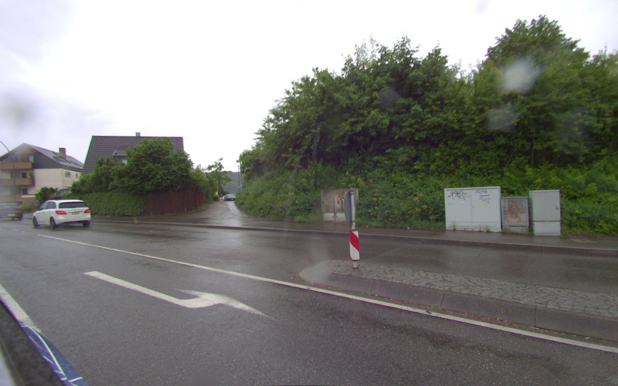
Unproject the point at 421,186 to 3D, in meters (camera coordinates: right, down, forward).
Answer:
(5.09, -0.22, 13.93)

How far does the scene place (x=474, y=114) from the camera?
1408 cm

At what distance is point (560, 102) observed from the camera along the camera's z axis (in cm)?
1282

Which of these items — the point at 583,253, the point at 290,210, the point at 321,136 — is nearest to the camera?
the point at 583,253

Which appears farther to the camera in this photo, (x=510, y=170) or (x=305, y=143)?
(x=305, y=143)

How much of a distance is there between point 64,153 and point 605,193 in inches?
3114

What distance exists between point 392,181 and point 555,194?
6503 millimetres

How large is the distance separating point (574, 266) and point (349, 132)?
10.1 m

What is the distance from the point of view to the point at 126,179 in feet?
72.7

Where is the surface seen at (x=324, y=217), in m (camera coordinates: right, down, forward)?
(0.99, 1.22, 15.80)

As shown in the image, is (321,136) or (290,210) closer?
(290,210)

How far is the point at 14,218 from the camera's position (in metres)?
26.9

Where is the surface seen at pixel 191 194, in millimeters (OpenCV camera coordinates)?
(-8587, 180, 24370)

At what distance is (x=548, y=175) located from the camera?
13111mm

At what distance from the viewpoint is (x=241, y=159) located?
34.8 meters

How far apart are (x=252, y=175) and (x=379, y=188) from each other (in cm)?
1890

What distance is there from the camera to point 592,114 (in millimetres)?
12415

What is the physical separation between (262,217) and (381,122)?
8.48 metres

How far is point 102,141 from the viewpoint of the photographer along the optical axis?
38.7 metres

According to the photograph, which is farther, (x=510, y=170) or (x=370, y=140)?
(x=370, y=140)

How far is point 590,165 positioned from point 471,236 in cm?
660

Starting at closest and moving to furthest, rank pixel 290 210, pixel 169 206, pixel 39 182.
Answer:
1. pixel 290 210
2. pixel 169 206
3. pixel 39 182

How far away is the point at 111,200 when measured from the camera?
2386 centimetres
